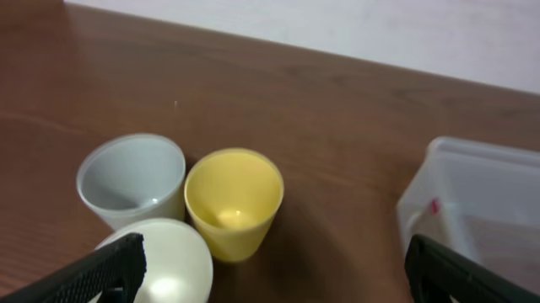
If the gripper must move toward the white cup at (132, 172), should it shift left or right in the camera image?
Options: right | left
left
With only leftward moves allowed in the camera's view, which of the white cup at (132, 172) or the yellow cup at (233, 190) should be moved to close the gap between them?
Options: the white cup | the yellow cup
the yellow cup
